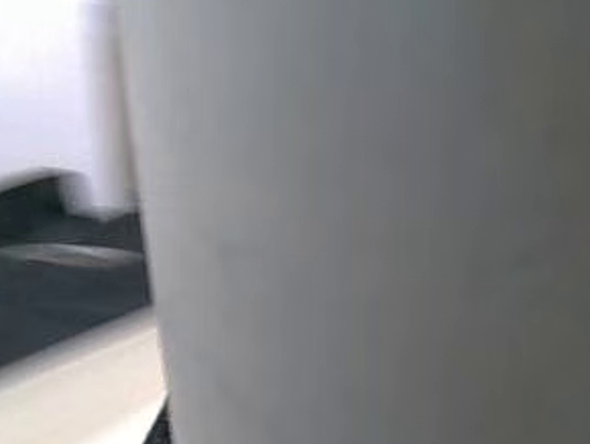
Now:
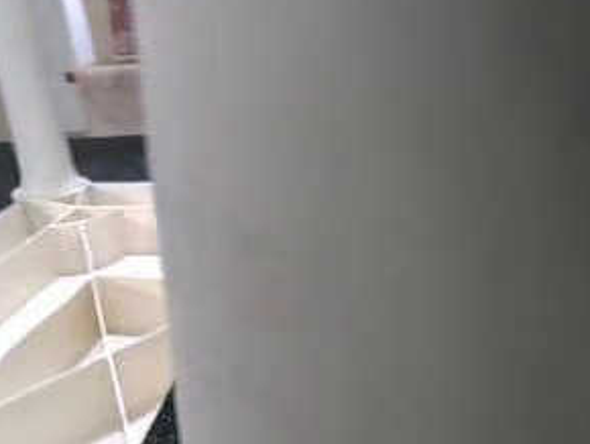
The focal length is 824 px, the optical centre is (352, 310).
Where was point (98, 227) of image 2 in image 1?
hidden
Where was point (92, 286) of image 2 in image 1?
hidden
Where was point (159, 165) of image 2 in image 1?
on the gripper
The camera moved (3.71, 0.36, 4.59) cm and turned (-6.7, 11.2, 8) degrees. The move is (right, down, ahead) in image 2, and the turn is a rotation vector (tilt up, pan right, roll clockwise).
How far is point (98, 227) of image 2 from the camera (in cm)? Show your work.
Same point in image 1: hidden, so can't triangulate
Estimated depth ≈ 53.8 cm
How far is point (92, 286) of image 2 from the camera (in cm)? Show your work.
Same point in image 1: hidden, so can't triangulate
Estimated depth ≈ 45.3 cm
